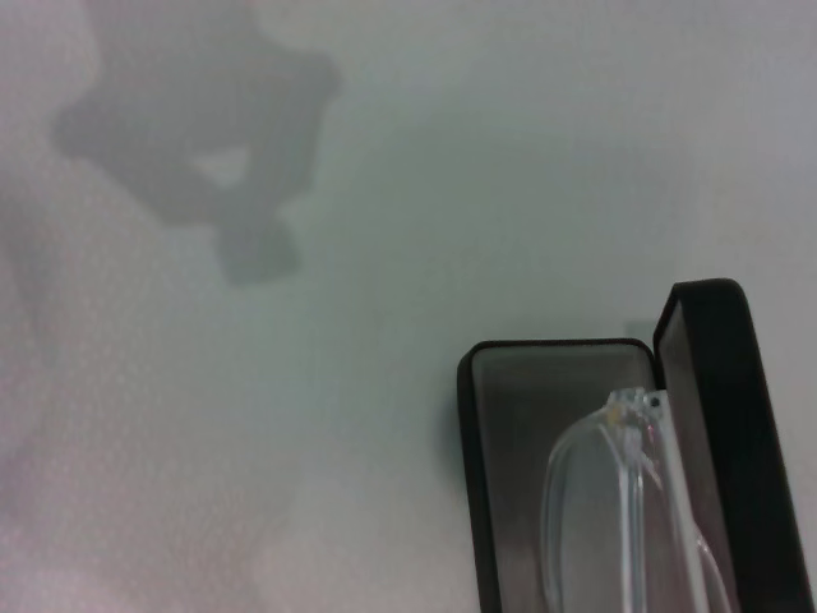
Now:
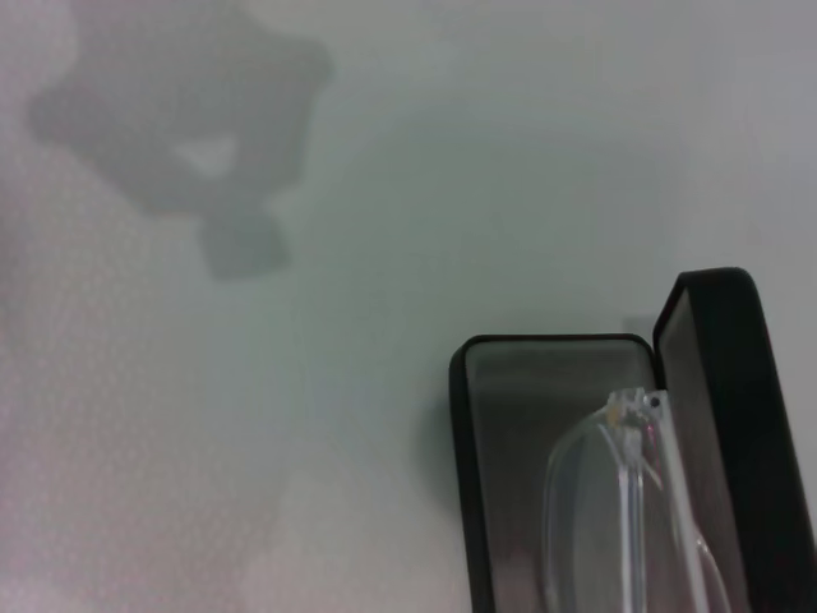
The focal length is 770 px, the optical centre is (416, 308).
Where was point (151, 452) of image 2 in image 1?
[169, 447]
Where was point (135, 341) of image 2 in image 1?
[155, 343]
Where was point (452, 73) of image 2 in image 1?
[456, 83]
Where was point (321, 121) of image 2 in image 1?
[329, 132]
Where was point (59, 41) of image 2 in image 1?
[82, 59]
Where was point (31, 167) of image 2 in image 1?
[57, 179]
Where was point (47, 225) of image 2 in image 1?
[72, 233]
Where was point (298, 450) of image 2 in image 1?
[306, 445]
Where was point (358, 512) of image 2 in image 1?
[363, 504]
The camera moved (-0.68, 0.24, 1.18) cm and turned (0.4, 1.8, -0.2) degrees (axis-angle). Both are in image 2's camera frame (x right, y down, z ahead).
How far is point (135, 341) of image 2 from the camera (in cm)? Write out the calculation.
Same point in image 1: (155, 343)
Lens distortion: small
Corrected for the turn = (155, 343) rotated by (-0.4, -1.8, 0.2) degrees = (128, 348)
Parallax in x = 128 - 135 = -7 px, too small to triangulate
Estimated depth: about 22.9 cm
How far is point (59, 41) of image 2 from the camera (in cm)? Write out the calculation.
Same point in image 1: (82, 59)
Lens distortion: small
Corrected for the turn = (82, 59) rotated by (-0.4, -1.8, 0.2) degrees = (55, 60)
Parallax in y = 60 - 41 = 19 px
Pixels from centre = 60 - 308 = -248 px
Depth = (focal length * move down - pixels from centre * move ahead) / parallax = (770 * 0.24 - (-248) * 1.18) / 19 = (184.8 - (-292.64)) / 19 = 477.44 / 19 = 25.1 cm
